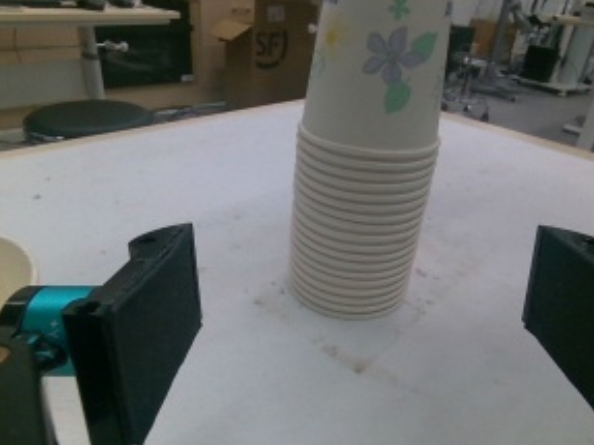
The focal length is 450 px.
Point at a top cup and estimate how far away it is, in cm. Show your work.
Location: (373, 104)
Endpoints: (313, 62), (443, 77)
Apparent span = √((443 - 313)² + (77 - 62)²) = 131 px
True span ≈ 5.8 cm
Distance from the camera = focal length · true span / apparent span = 450 · 5.8 / 131 = 19.9 cm
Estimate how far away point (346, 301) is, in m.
0.239
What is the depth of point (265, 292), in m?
0.259
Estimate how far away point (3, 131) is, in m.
2.143
